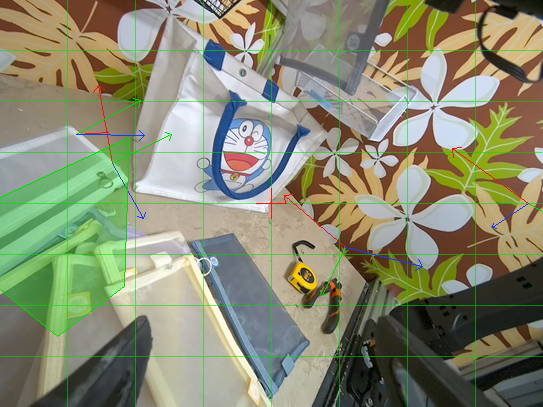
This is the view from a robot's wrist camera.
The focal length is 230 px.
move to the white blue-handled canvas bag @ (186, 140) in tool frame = 0.123 m to the left, 0.005 m up and 0.301 m forward.
